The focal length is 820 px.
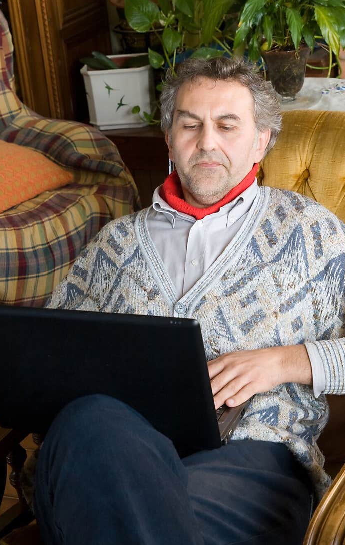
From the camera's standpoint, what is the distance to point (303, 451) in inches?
56.8

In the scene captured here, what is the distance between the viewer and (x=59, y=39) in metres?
3.75

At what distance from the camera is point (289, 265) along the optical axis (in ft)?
4.99

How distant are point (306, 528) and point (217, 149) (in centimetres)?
73

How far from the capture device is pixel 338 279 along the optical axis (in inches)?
59.0

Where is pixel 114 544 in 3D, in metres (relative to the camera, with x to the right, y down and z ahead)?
(-0.08, 0.36, 1.09)

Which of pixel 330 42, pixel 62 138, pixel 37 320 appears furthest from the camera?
pixel 62 138

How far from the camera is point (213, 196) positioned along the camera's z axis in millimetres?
1636

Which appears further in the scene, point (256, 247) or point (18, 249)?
point (18, 249)

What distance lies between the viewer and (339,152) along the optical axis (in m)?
1.75

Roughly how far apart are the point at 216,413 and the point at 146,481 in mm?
147

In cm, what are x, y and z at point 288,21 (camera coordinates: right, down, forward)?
(34, -73, 237)

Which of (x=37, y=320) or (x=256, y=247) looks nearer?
(x=37, y=320)

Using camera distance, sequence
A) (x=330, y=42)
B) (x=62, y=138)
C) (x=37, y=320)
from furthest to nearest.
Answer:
(x=62, y=138)
(x=330, y=42)
(x=37, y=320)

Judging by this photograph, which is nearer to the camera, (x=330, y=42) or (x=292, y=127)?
(x=292, y=127)

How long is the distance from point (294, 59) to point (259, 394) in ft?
4.44

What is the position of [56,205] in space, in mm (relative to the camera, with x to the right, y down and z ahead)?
(-402, -234, 2828)

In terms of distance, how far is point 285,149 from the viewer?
1.81 m

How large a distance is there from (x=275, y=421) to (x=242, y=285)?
25 cm

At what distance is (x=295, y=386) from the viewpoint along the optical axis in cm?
151

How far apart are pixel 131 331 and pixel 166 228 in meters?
0.60

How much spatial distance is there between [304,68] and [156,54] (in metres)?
0.81

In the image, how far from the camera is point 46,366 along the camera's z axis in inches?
45.8
